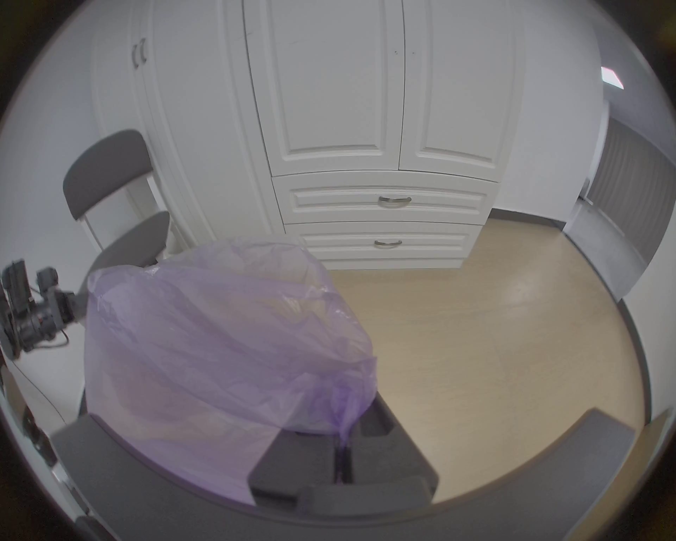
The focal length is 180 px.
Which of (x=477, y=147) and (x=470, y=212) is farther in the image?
(x=470, y=212)

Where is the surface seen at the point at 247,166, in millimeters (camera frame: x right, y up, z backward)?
(-288, 334, -494)

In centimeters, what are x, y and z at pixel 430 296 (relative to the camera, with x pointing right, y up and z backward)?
(38.5, -10.3, -71.4)

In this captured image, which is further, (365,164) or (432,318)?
(432,318)

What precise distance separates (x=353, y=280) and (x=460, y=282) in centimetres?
50.1

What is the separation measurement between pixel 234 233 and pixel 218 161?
296mm

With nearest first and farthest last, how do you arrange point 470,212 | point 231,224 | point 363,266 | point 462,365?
point 462,365
point 470,212
point 231,224
point 363,266

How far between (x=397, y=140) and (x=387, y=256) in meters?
0.446

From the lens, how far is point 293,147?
0.460 m

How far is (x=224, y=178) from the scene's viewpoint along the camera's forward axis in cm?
51.7

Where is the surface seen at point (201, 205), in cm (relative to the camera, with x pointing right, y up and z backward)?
(-53.4, 25.6, -58.7)

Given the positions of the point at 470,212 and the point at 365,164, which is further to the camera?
the point at 470,212

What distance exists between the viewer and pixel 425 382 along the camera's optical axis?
484 millimetres

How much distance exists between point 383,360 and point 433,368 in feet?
0.564

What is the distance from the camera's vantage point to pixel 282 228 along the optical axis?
0.670 metres

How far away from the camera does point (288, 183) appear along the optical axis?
0.540 meters

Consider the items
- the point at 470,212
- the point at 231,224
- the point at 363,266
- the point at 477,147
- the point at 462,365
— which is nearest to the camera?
the point at 477,147

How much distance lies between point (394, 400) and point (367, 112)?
811mm

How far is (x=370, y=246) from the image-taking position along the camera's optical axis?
2.366 feet

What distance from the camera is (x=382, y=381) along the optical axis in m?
0.505

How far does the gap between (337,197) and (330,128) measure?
0.213 m

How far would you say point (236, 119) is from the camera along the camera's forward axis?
385mm

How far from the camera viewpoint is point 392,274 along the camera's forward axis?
80.6 cm
